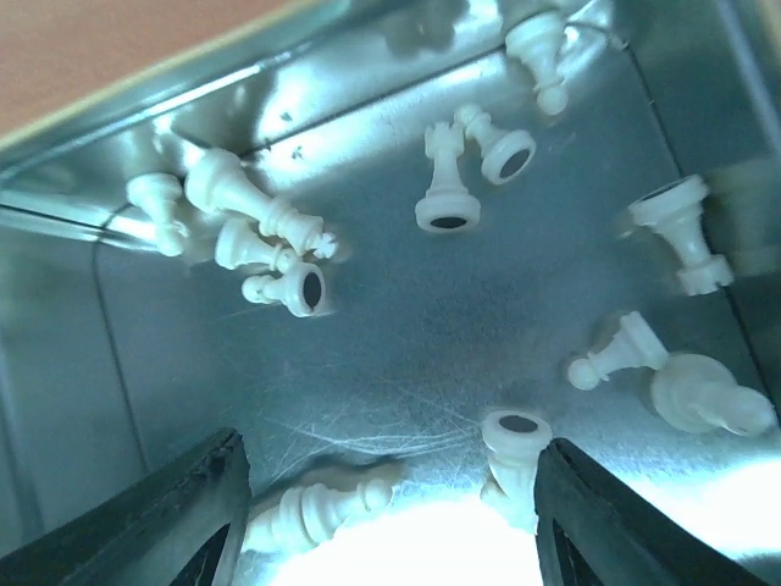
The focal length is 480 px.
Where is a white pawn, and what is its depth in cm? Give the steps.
Pixel: (310, 513)
Edges: (312, 486), (320, 542)
Apparent size = sqrt((320 - 312)^2 + (542 - 486)^2) = 57 px
True size ≈ 1.5 cm
Distance from the camera = focal length * true size / apparent size = 480 * 1.5 / 57 = 12.6 cm
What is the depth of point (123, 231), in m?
0.159
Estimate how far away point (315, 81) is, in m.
0.125
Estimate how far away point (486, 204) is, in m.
0.138
